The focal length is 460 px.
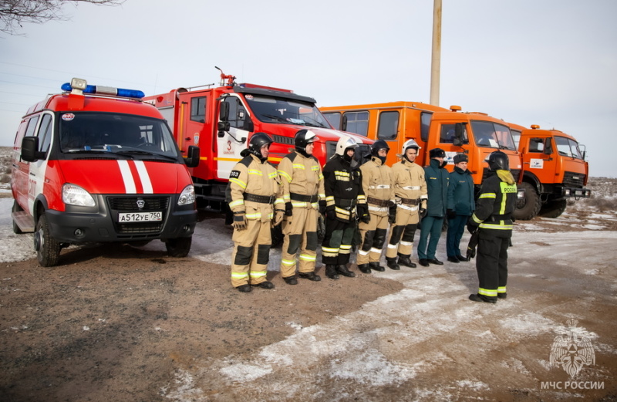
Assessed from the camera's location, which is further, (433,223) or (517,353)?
(433,223)

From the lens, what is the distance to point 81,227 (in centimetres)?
569

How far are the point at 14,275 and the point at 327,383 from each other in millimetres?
4525

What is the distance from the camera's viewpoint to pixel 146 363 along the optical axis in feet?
11.8

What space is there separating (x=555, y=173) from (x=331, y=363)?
13.4m

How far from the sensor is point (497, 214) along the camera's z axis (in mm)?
5527

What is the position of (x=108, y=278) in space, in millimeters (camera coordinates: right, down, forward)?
(-2532, 976, 5844)

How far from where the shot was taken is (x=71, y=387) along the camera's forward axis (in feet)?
10.4

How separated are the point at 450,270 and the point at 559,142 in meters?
9.96

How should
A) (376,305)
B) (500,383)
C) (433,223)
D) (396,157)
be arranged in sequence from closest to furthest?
1. (500,383)
2. (376,305)
3. (433,223)
4. (396,157)

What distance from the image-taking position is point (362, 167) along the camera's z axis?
6875 mm

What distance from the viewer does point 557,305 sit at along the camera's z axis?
5.52m

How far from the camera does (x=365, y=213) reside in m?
6.65

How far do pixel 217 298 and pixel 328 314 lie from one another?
130 cm

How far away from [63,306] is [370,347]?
316 cm

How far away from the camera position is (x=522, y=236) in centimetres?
1113

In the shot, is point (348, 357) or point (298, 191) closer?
point (348, 357)

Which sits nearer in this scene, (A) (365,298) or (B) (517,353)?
(B) (517,353)

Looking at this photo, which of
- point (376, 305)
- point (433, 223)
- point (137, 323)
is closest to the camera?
point (137, 323)

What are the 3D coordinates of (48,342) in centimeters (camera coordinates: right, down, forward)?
(-220, 119, 390)

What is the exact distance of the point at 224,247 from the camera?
8.14m

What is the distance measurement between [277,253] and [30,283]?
11.9 ft

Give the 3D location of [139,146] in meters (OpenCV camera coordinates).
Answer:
(-2.48, -0.81, 6.80)
